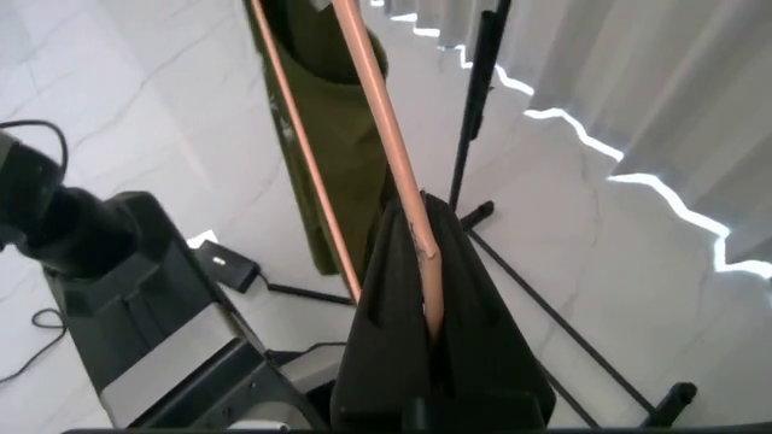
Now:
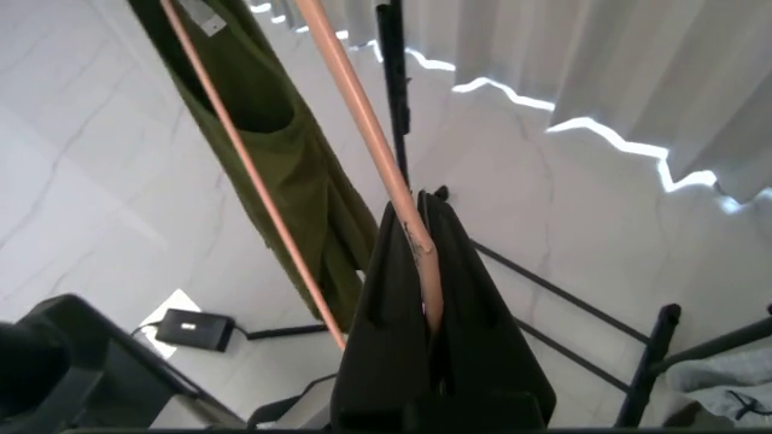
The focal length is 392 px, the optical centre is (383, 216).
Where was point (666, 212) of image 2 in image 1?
[709, 291]
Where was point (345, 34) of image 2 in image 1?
[436, 32]
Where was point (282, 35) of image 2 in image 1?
[378, 17]
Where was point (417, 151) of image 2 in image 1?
[479, 161]
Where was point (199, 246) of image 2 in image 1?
[248, 192]
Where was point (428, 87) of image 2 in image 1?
[504, 103]
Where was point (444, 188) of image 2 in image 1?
[490, 204]
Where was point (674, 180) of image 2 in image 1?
[728, 261]
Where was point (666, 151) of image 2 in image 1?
[728, 230]
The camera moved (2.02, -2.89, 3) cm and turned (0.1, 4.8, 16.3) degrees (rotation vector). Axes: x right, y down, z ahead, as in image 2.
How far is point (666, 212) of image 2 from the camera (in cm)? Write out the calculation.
Same point in image 1: (709, 291)
Lens distortion: small
Corrected for the turn = (709, 291) rotated by (-0.1, -4.8, -16.3) degrees = (665, 203)
Shift in y = 203 - 212 = -9 px, too small to triangulate
Depth by eye ≈ 118.8 cm
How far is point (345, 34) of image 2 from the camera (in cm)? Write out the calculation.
Same point in image 1: (436, 32)
Lens distortion: small
Corrected for the turn = (436, 32) rotated by (-0.1, -4.8, -16.3) degrees = (350, 30)
Shift in x = 350 - 345 = 5 px, too small to triangulate
Depth by eye ≈ 174.4 cm
